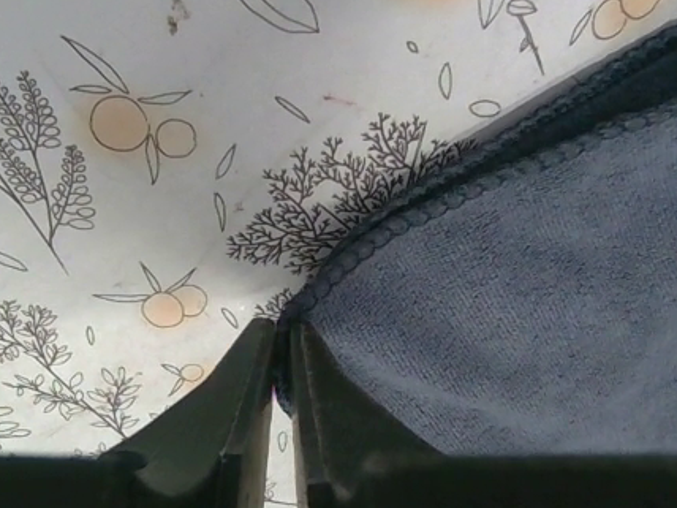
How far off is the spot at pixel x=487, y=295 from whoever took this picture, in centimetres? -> 16.7
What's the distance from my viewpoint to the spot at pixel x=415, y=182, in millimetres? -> 152
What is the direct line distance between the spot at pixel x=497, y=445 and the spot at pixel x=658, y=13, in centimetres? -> 12.3
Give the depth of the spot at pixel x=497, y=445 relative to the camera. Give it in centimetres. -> 20.3
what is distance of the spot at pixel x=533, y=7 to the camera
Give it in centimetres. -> 13.4
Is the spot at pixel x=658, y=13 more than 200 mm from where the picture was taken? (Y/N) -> N
